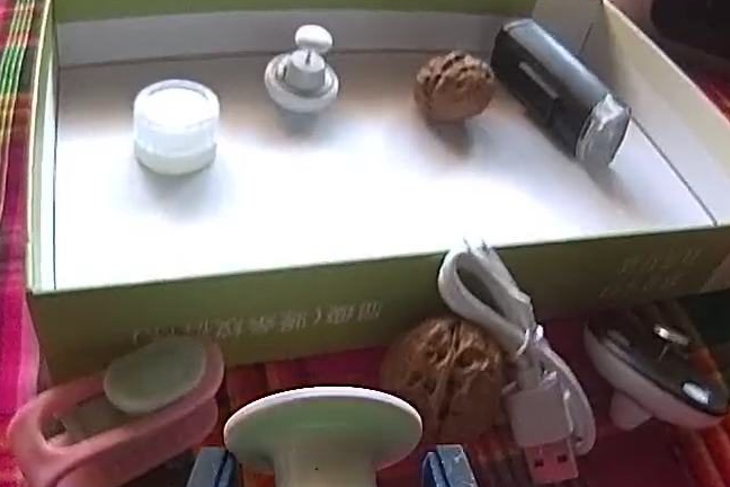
Suppose a robot must pull the black shaver at <560, 94>, not push it, so it ends up further off-centre in the image. Which side of the black shaver at <560, 94> should the gripper hold, right or left? Answer in JSON.
Answer:
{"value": "right"}
If x-coordinates increased from the right edge toward the left edge, would the white cap at <177, 127> have a lower x-coordinate than the gray knob at <303, 77>? Answer in JSON.
Answer:
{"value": "no"}
Someone behind the camera has a finger on the gray knob at <303, 77>. Should I tell them to slide it right or left to reach the walnut at <447, 375>? Answer in JSON.
Answer:
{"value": "right"}
If the walnut at <447, 375> is towed to the right on screen, is it being pulled toward the black shaver at <560, 94>? Answer in JSON.
Answer:
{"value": "yes"}
Which wording, farther from or closer to, turns 'the gray knob at <303, 77> is ___ the lens than the walnut at <447, 375>' into an incorrect statement? Answer in JSON.
Answer:
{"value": "closer to"}
Relative to the gray knob at <303, 77>, does the walnut at <447, 375> belong to the foreground or the background of the shot? Answer in JSON.
Answer:
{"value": "the foreground"}
